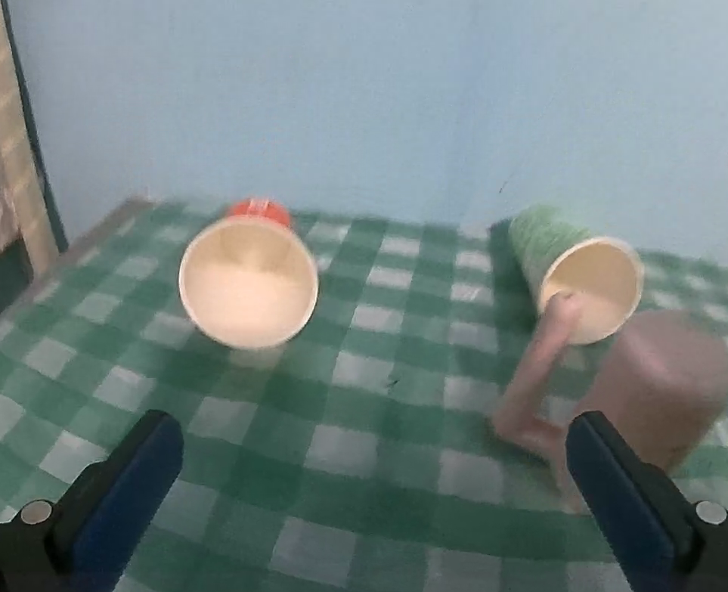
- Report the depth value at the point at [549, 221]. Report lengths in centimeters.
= 35.2
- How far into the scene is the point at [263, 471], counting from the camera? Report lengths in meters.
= 0.223
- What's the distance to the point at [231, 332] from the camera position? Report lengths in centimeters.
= 29.7
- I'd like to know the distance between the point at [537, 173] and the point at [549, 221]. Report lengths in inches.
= 4.3
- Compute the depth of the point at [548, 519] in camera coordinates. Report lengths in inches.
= 8.2
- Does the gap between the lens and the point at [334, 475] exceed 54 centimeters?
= no
